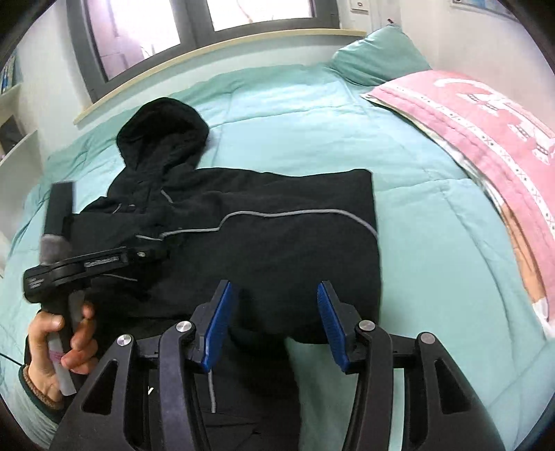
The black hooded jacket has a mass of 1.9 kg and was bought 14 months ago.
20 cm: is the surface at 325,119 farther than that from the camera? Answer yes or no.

yes

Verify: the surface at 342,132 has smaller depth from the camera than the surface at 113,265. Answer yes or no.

no

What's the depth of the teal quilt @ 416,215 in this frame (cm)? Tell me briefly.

The teal quilt @ 416,215 sits about 24.9 cm away.

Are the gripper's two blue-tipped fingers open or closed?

The gripper is open, with a gap between its fingers.

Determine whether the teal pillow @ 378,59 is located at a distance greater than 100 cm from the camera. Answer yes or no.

no

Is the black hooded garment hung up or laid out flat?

Laid out flat

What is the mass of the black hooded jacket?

The black hooded jacket has a mass of 1.9 kg.

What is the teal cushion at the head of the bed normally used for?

It is normally used for resting your head on while lying down.

